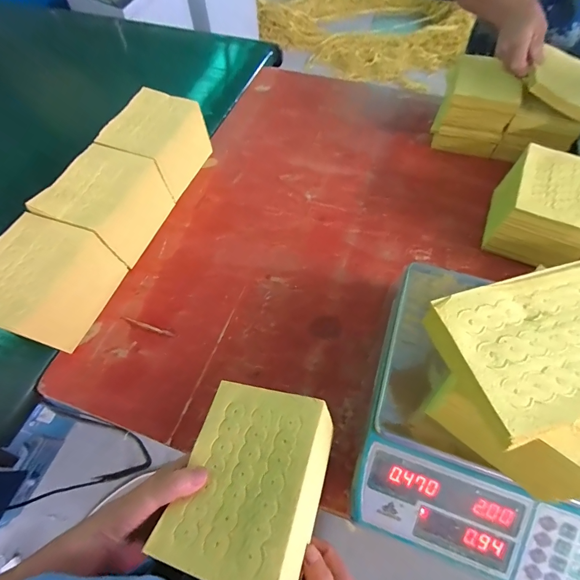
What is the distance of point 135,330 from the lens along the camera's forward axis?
52.6cm

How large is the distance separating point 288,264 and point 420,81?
2.387 meters

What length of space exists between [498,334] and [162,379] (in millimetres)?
430

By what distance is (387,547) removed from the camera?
116.7 cm

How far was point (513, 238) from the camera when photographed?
51.9 centimetres

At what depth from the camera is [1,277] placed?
1.459ft

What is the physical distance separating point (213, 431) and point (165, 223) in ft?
1.415

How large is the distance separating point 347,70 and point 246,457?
8.826ft

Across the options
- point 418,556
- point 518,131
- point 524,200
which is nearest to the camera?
point 524,200

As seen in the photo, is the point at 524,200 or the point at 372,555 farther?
the point at 372,555

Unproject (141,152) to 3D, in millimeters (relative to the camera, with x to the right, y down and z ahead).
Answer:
(-252, -234, 574)

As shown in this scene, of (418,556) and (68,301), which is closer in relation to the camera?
(68,301)

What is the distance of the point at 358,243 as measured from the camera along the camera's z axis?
60.1 centimetres

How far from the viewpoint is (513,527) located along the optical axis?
33.9cm

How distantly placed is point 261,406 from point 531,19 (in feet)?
2.585

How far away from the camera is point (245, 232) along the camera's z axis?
624 mm

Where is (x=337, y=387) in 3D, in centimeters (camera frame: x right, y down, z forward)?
(6.7, 13.7, 47.3)

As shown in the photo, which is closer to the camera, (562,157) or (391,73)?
(562,157)

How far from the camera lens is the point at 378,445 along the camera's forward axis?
366 millimetres

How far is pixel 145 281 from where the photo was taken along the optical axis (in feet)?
1.890

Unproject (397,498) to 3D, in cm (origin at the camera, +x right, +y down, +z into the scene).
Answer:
(11.6, 22.4, 36.2)

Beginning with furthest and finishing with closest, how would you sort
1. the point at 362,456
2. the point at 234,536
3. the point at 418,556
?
the point at 418,556 → the point at 362,456 → the point at 234,536

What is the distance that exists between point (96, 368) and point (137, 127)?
424 millimetres
